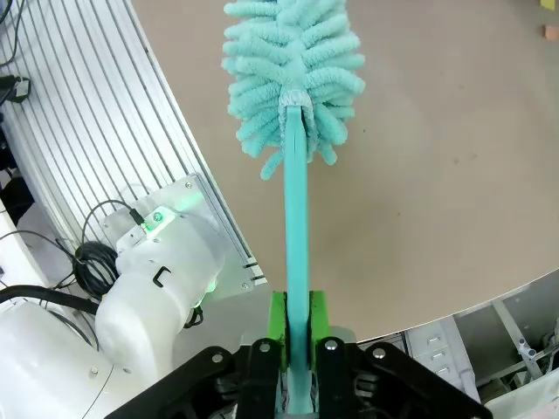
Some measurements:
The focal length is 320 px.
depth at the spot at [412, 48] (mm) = 263
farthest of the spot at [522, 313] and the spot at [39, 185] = spot at [522, 313]
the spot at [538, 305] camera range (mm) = 1398
